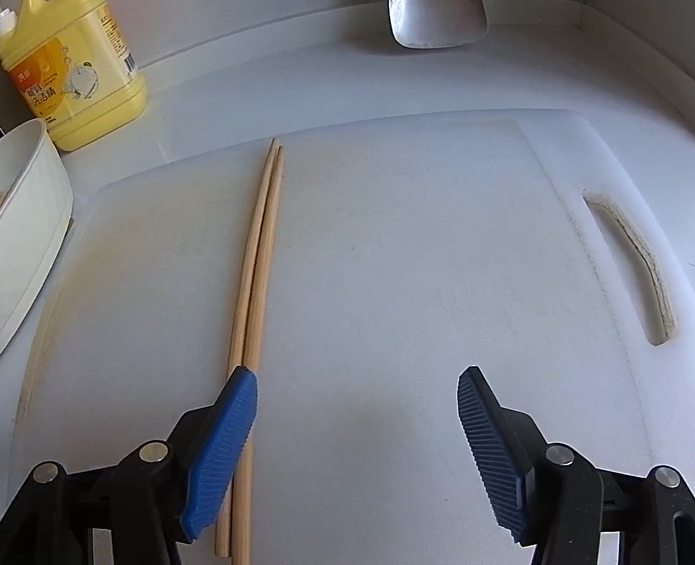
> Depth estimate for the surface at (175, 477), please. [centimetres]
6.9 cm
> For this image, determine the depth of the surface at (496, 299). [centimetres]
16.3 cm
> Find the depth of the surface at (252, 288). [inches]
7.3 in
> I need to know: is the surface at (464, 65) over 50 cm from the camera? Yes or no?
no
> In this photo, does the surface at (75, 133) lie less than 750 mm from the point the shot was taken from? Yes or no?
yes
